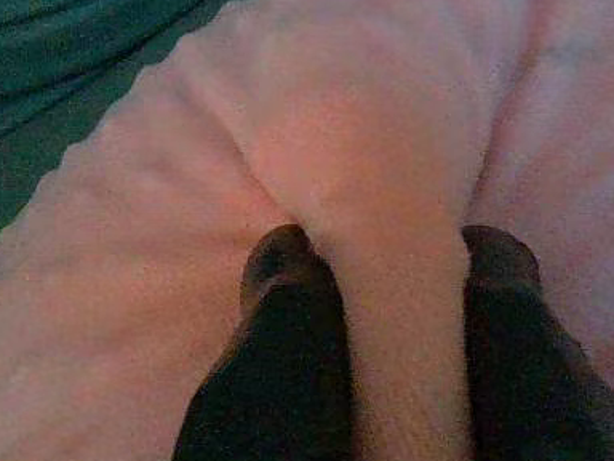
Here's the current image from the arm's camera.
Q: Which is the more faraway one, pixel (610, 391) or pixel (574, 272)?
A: pixel (574, 272)
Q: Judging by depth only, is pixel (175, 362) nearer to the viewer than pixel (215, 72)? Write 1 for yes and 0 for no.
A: 1
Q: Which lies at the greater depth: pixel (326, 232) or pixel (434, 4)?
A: pixel (434, 4)
